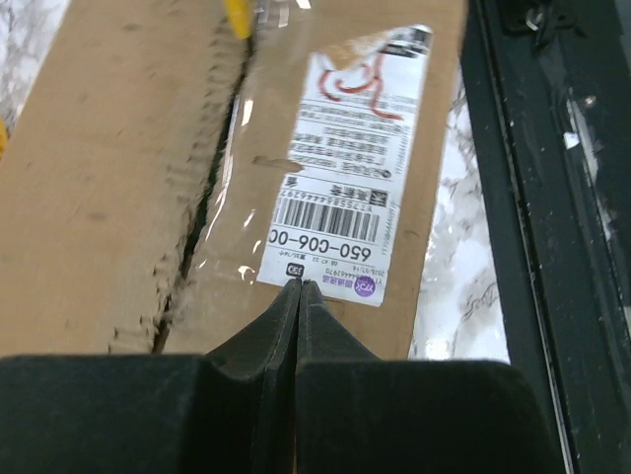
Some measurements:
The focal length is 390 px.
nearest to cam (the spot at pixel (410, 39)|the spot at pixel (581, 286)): the spot at pixel (410, 39)
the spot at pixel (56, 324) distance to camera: 148 millimetres
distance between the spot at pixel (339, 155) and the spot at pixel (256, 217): 43 millimetres
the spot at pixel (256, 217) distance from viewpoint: 157 millimetres
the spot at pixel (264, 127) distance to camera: 166 millimetres
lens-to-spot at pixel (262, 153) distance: 163 millimetres
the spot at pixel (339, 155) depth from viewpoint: 161 millimetres
